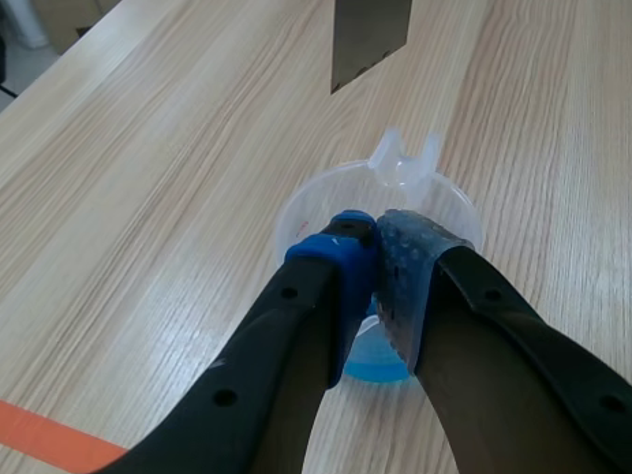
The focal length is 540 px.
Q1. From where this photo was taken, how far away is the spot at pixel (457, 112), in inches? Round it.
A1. Around 17 in.

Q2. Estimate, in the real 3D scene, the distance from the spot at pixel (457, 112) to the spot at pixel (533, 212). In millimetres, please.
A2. 115 mm or so.

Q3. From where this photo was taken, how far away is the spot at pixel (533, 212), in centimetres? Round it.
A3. Estimated at 35 cm.

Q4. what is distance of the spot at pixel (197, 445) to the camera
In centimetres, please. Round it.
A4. Roughly 6 cm.

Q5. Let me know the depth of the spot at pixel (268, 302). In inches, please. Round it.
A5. That's 4 in.

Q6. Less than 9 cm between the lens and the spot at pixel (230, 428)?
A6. yes

